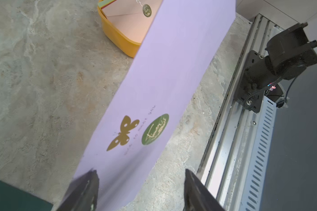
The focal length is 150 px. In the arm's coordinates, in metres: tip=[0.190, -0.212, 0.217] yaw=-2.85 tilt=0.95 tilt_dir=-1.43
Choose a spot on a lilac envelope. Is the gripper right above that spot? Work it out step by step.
Lilac envelope: at (165, 89)
Going straight down, the gripper lands at: (120, 172)
Error right in the image ≈ 0.015 m
Error up in the image ≈ 0.052 m
Image right, in the arm's axes = (cos(yaw), sin(yaw)) = (cos(-2.85), sin(-2.85)) = (-0.958, -0.287)
Image up, in the arm's axes = (-sin(yaw), cos(yaw)) = (0.287, -0.958)
Move = error right * image right + error up * image up = 0.015 * (-0.958, -0.287) + 0.052 * (0.287, -0.958) = (0.001, -0.054) m
New position = tip + move = (0.190, -0.212) + (0.001, -0.054) = (0.191, -0.266) m
Length of the move = sqrt(0.001^2 + (-0.054)^2) = 0.054 m
Lined up (within 0.02 m)? 0.054 >= 0.02, so no
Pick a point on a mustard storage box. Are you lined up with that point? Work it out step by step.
Mustard storage box: at (116, 36)
Going straight down, the gripper lands at: (120, 172)
Error right in the image ≈ -0.029 m
Error up in the image ≈ 0.259 m
Image right, in the arm's axes = (cos(yaw), sin(yaw)) = (cos(-2.85), sin(-2.85)) = (-0.958, -0.287)
Image up, in the arm's axes = (-sin(yaw), cos(yaw)) = (0.287, -0.958)
Move = error right * image right + error up * image up = -0.029 * (-0.958, -0.287) + 0.259 * (0.287, -0.958) = (0.102, -0.240) m
New position = tip + move = (0.190, -0.212) + (0.102, -0.240) = (0.292, -0.452) m
Length of the move = sqrt(0.102^2 + (-0.240)^2) = 0.261 m
Lined up (within 0.02 m)? 0.261 >= 0.02, so no
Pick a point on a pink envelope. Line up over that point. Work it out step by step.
Pink envelope: at (135, 17)
Going straight down, the gripper lands at: (120, 172)
Error right in the image ≈ 0.012 m
Error up in the image ≈ 0.312 m
Image right, in the arm's axes = (cos(yaw), sin(yaw)) = (cos(-2.85), sin(-2.85)) = (-0.958, -0.287)
Image up, in the arm's axes = (-sin(yaw), cos(yaw)) = (0.287, -0.958)
Move = error right * image right + error up * image up = 0.012 * (-0.958, -0.287) + 0.312 * (0.287, -0.958) = (0.078, -0.302) m
New position = tip + move = (0.190, -0.212) + (0.078, -0.302) = (0.268, -0.514) m
Length of the move = sqrt(0.078^2 + (-0.302)^2) = 0.312 m
Lined up before the move (within 0.02 m)? 0.312 >= 0.02, so no
